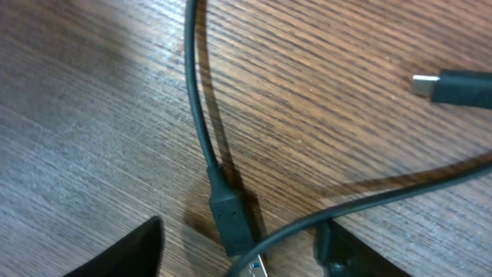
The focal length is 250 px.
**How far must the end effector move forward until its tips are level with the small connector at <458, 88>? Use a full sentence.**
The gripper's remaining advance to be level with the small connector at <458, 88> is 1.0 cm.

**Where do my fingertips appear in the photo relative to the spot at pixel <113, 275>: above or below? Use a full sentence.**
In the photo, the fingertips are above the spot at pixel <113, 275>.

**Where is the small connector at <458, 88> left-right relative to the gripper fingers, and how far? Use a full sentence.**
The TCP must translate sideways to align with the small connector at <458, 88>, by 7.1 cm to the right.

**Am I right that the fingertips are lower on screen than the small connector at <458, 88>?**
Yes.

